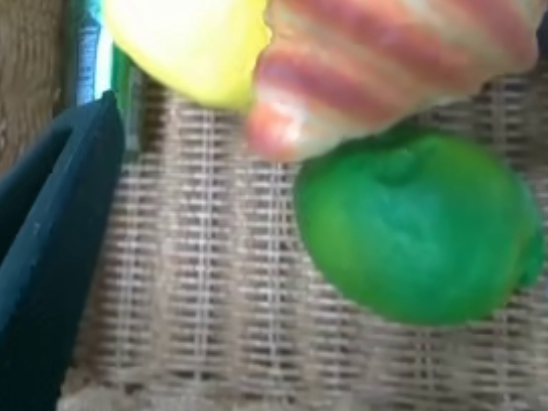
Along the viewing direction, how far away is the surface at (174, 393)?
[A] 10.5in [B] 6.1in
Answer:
[A]
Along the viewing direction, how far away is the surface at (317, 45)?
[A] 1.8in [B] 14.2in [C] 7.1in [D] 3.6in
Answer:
[C]
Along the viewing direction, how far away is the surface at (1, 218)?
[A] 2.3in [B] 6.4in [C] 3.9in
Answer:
[C]
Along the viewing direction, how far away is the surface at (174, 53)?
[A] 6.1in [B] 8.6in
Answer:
[B]
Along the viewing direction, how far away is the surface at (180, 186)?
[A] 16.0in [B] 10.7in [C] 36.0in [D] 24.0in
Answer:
[B]
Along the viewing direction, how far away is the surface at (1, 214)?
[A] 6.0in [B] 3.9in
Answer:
[B]
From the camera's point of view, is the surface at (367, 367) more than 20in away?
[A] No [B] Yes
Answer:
[A]
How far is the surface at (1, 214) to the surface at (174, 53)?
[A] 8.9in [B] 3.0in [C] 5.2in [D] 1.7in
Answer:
[C]
